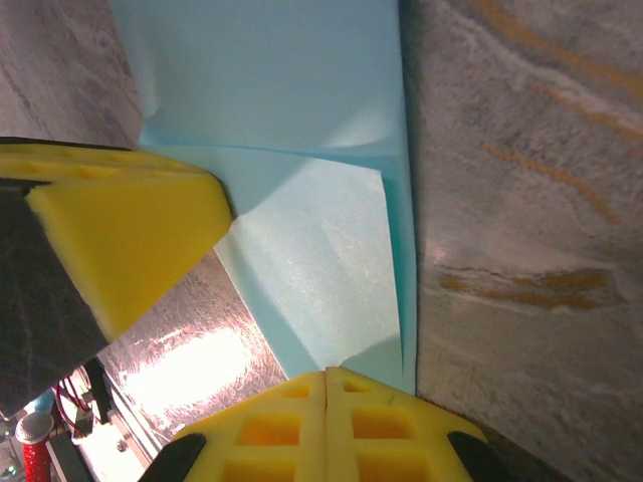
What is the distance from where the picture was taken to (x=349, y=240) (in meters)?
0.075

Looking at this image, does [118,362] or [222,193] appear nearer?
[222,193]

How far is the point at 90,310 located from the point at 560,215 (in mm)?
86

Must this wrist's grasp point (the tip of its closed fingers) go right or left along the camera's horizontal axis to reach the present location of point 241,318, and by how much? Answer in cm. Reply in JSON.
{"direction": "left", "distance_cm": 2.5}

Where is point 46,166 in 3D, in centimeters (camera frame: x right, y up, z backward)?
(-6.3, 1.7, -8.8)

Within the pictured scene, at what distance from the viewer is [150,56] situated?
107 mm

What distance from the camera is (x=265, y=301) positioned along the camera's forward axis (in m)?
0.104

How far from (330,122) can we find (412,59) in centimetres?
1.8

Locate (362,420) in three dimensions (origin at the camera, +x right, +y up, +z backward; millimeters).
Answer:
(7, -33, -71)

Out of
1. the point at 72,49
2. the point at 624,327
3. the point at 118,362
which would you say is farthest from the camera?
the point at 118,362

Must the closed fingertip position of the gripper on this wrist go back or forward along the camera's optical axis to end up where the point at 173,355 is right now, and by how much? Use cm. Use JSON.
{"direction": "forward", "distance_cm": 8.1}

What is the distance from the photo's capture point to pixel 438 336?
68 millimetres

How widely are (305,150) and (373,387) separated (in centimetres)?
5.0

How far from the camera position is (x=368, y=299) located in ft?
0.249

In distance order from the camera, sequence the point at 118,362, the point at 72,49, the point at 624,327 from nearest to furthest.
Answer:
the point at 624,327 → the point at 72,49 → the point at 118,362

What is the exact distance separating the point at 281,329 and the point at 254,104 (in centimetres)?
5.5

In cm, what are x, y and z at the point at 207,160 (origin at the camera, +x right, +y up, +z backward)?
(-3.0, 2.1, -10.1)

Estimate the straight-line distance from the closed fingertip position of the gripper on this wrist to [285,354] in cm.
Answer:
1.6

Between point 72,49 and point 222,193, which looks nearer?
point 222,193

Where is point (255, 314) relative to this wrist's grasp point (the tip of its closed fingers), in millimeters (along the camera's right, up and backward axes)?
(-20, 15, -16)

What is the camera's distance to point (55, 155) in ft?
0.335

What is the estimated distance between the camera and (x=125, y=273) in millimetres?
83

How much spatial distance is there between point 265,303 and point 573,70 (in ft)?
0.270

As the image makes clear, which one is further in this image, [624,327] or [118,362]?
[118,362]

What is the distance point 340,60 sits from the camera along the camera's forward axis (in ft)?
0.211

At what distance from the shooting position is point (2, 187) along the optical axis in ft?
0.233
